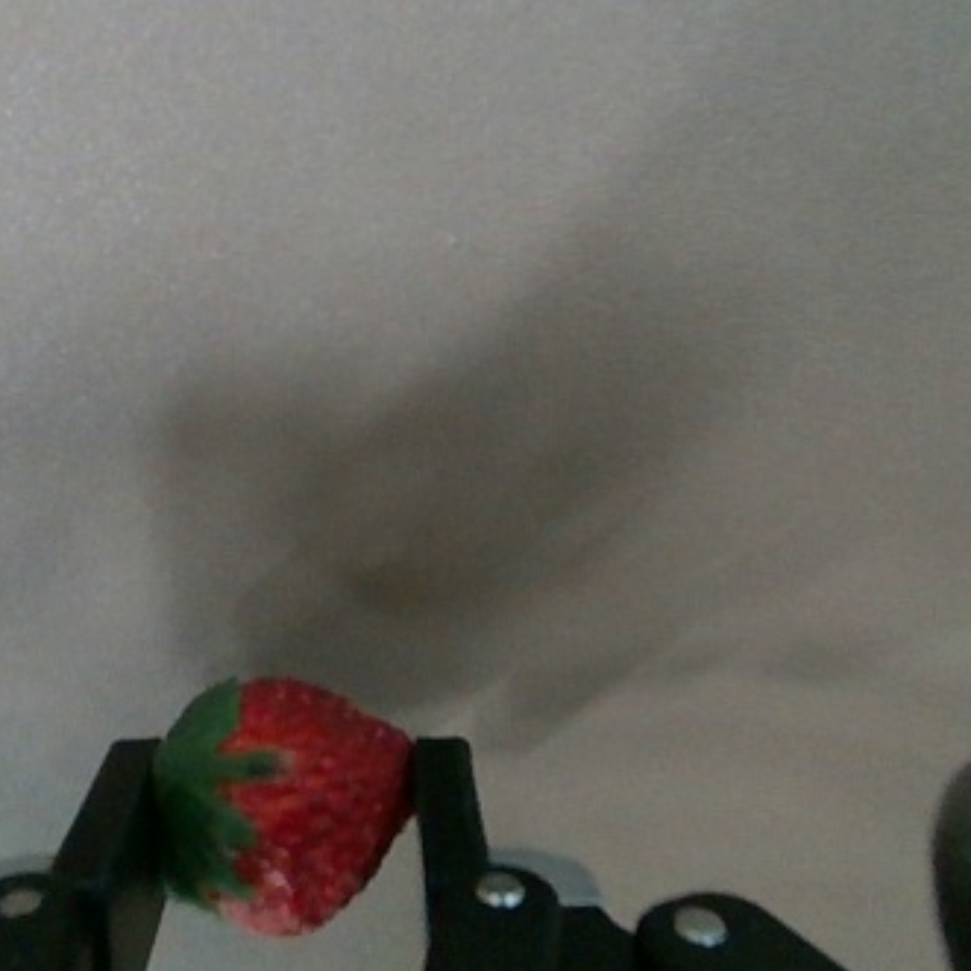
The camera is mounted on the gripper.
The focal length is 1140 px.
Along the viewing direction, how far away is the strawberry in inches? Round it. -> 5 inches
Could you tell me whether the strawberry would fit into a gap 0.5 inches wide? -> No
